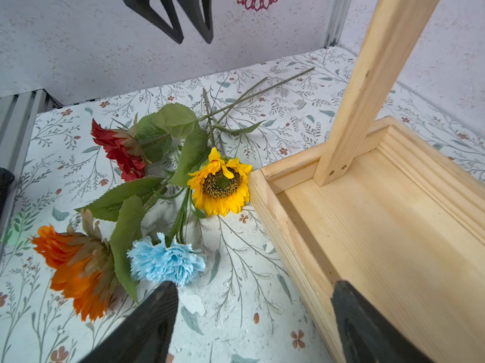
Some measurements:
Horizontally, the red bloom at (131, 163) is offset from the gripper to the left.
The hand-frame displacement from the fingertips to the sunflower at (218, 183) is 4.8 cm left, 3.1 cm down and 16.2 cm forward.
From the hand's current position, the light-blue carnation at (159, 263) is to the left.
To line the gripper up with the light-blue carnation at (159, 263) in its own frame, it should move 8.7 cm left and 5.9 cm down.
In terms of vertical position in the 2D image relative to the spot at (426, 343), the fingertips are further up.
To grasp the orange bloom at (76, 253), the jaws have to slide left.
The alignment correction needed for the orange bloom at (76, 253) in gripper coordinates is 14.8 cm left and 3.9 cm down.
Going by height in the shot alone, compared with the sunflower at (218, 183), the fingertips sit lower.
